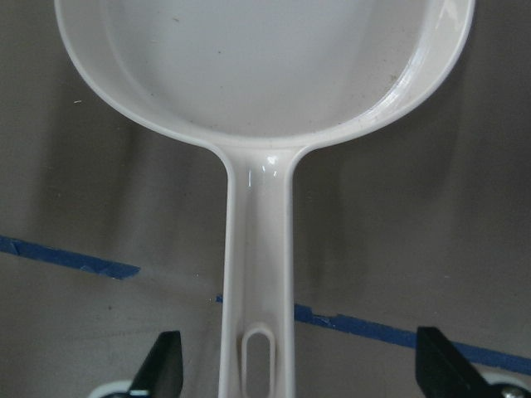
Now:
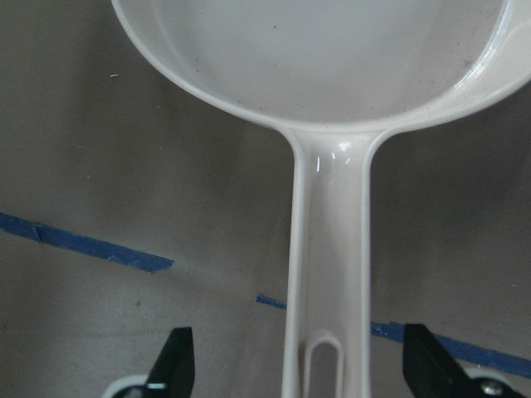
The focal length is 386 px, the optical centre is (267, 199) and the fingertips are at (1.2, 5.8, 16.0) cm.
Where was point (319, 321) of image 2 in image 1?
[254, 315]
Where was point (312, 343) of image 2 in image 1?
[247, 335]
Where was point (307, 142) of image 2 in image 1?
[241, 157]
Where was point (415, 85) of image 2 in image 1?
[347, 100]
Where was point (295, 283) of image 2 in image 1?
[232, 283]
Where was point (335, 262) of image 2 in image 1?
[267, 263]
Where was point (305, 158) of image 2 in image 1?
[236, 173]
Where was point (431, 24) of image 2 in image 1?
[360, 44]
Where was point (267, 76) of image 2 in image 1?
[215, 97]
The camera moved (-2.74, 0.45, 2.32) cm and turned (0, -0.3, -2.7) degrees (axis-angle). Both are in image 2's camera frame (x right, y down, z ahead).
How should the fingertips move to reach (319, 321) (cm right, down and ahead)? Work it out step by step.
In image 1: (254, 315)
Lens distortion: small
Corrected for the turn = (254, 315) rotated by (0, 0.3, 2.7) degrees = (251, 314)
Shift in x = 251 - 319 = -68 px
Pixels from centre = 251 - 267 = -16 px
Depth = (focal length · move right - pixels from centre · move ahead) / shift = (386 · (-2.74) - (-16) · 2.32) / (-68) = (-1057.64 - (-37.12)) / (-68) = -1020.52 / (-68) = 15.0 cm
Right of the camera = (x - centre x) · depth / focal length = (319 - 267) · 15.0 / 386 = 2.0 cm
Down from the camera = (y - centre y) · depth / focal length = (321 - 199) · 15.0 / 386 = 4.7 cm
From the fingertips = (right, down, depth) - fingertips = (2.0, 4.7, 15.0) - (1.2, 5.8, 16.0) = (0.8, -1.1, -1.0) cm
Would closing now pinch that exact spot? maybe
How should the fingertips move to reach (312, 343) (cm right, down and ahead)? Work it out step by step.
In image 1: (247, 335)
Lens distortion: small
Corrected for the turn = (247, 335) rotated by (0, 0.3, 2.7) degrees = (243, 334)
Shift in x = 243 - 312 = -69 px
Pixels from centre = 243 - 267 = -24 px
Depth = (focal length · move right - pixels from centre · move ahead) / shift = (386 · (-2.74) - (-24) · 2.32) / (-69) = (-1057.64 - (-55.68)) / (-69) = -1001.96 / (-69) = 14.5 cm
Right of the camera = (x - centre x) · depth / focal length = (312 - 267) · 14.5 / 386 = 1.7 cm
Down from the camera = (y - centre y) · depth / focal length = (343 - 199) · 14.5 / 386 = 5.4 cm
From the fingertips = (right, down, depth) - fingertips = (1.7, 5.4, 14.5) - (1.2, 5.8, 16.0) = (0.5, -0.4, -1.5) cm
Would closing now pinch that exact spot? yes
